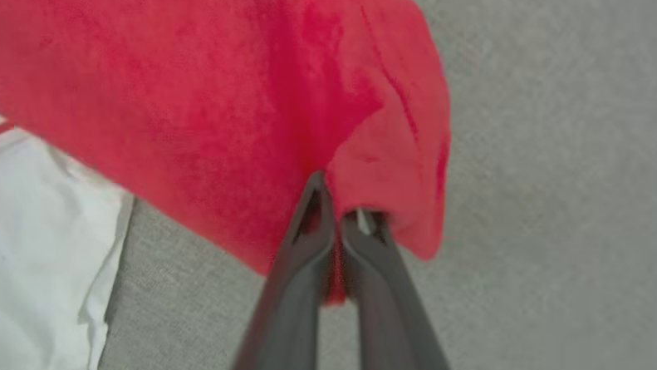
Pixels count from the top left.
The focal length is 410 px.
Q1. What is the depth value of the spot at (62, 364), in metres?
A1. 0.201 metres.

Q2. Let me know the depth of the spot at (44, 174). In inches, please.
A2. 6.8 inches.

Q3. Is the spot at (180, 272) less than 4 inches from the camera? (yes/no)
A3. No.

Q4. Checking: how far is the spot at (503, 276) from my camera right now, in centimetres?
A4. 21.5 centimetres.

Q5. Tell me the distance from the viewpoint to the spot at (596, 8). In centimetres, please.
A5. 17.3 centimetres.

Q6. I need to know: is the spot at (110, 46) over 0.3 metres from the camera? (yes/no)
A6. No.

